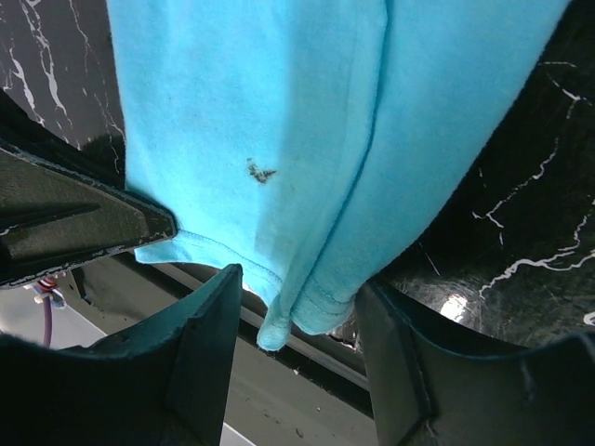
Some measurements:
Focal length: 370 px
lateral move to align with the cloth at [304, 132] = right 0.003 metres
the cloth depth from viewpoint = 0.126 metres
